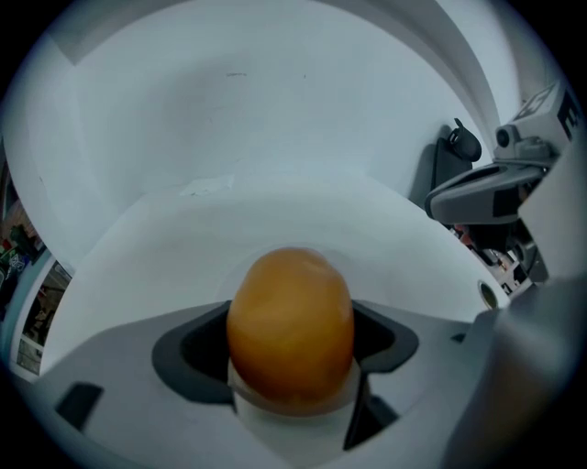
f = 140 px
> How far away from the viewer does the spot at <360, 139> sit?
I'd estimate 38.9 centimeters.
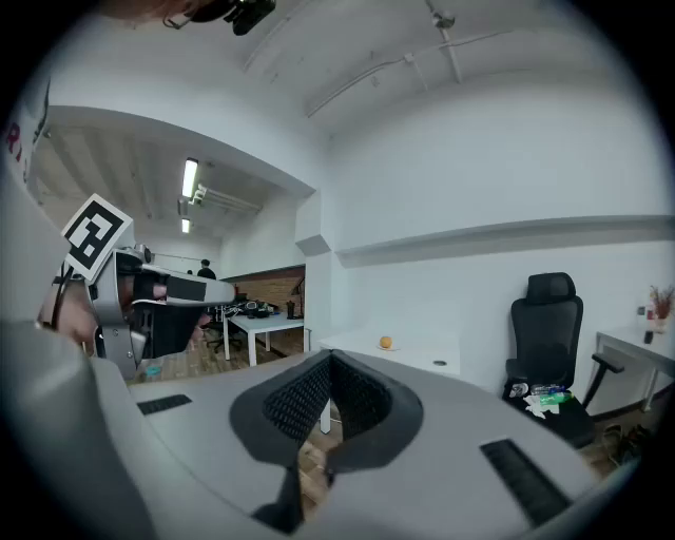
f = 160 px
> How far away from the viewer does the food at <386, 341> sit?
I'd estimate 85.3 centimeters.
